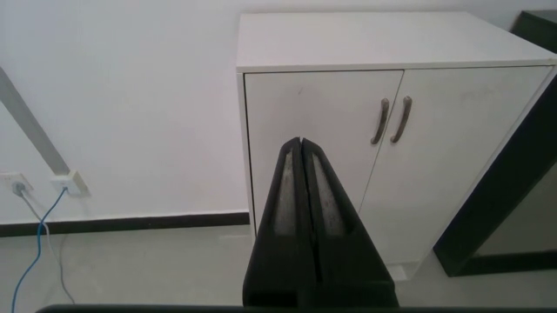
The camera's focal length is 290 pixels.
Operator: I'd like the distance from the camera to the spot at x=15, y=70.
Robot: 0.65 m.
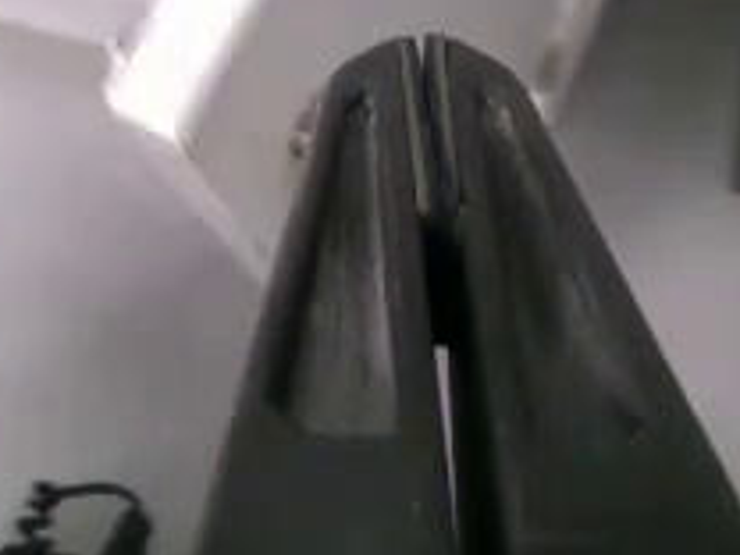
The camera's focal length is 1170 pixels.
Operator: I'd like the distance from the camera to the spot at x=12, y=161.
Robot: 0.99 m.
